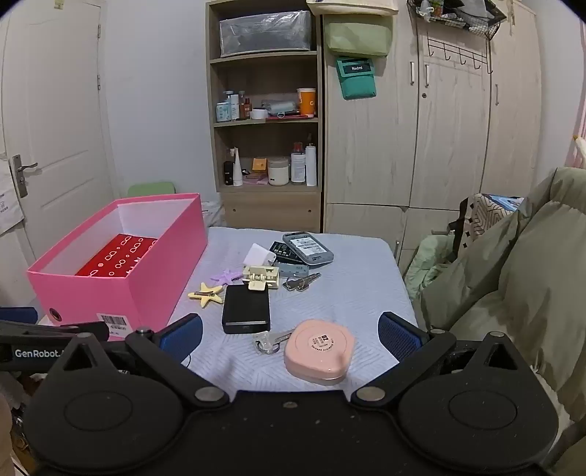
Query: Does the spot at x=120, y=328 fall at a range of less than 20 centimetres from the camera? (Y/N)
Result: N.
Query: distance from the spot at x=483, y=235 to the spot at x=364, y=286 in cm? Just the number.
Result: 33.8
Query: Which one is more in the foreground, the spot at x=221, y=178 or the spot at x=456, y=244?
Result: spot at x=456, y=244
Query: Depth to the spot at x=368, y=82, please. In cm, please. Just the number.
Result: 89.1
